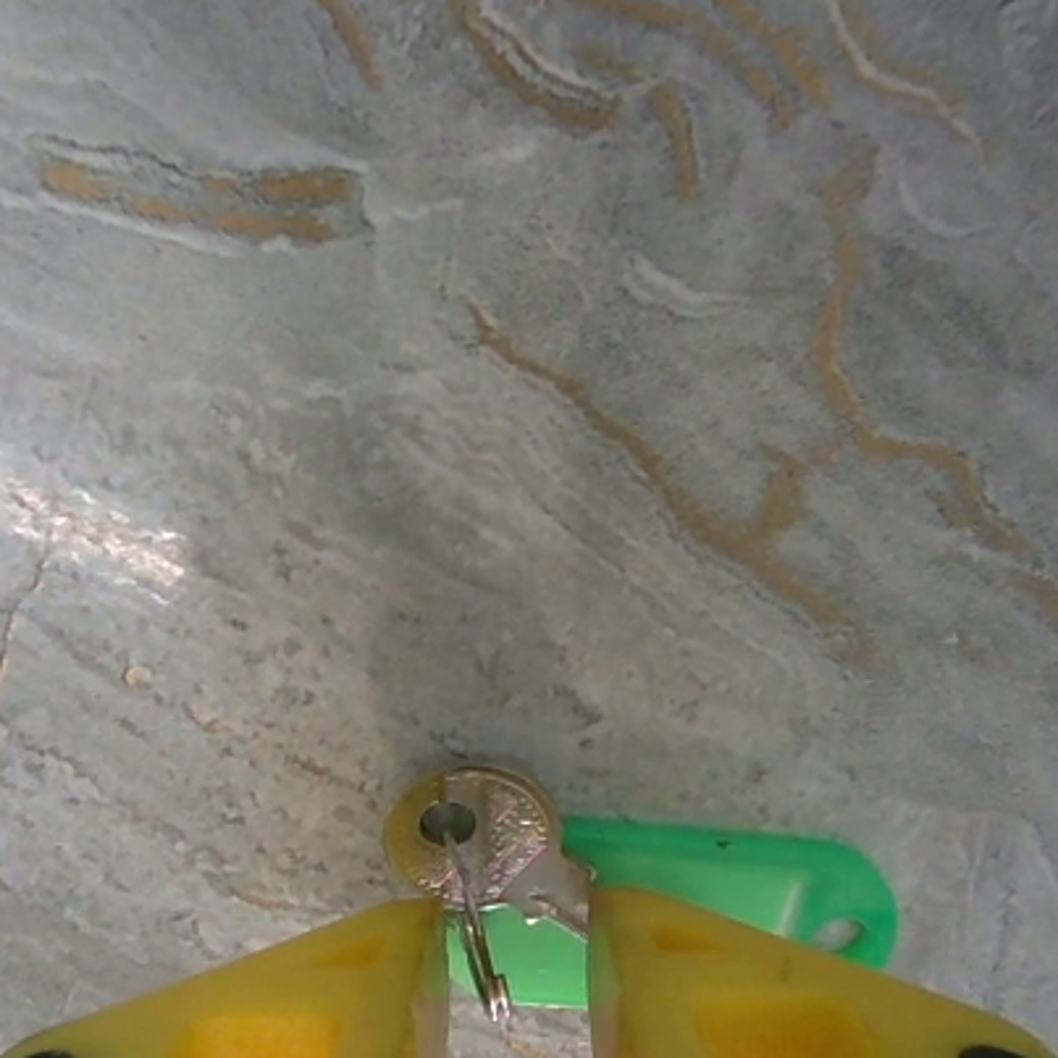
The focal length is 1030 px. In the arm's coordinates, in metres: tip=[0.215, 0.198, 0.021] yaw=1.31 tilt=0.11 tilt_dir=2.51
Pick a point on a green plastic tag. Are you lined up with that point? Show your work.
Green plastic tag: pixel (783, 883)
Spot straight below the gripper: (518, 903)
Gap right in the picture ≈ 0.027 m
Gap up in the picture ≈ 0.000 m
Picture right, in the arm's axes = (cos(yaw), sin(yaw)) = (cos(1.31), sin(1.31)) = (0.258, 0.966)
Picture up, in the arm's axes = (-sin(yaw), cos(yaw)) = (-0.966, 0.258)
Move = gap right × picture right + gap up × picture up = 0.027 × (0.258, 0.966) + 0.000 × (-0.966, 0.258) = (0.007, 0.026) m
New position = tip + move = (0.215, 0.198) + (0.007, 0.026) = (0.222, 0.224) m
Distance to move = √(0.007² + 0.026²) = 0.027 m
Lined up (within 0.02 m)? 0.027 ≥ 0.02, so no
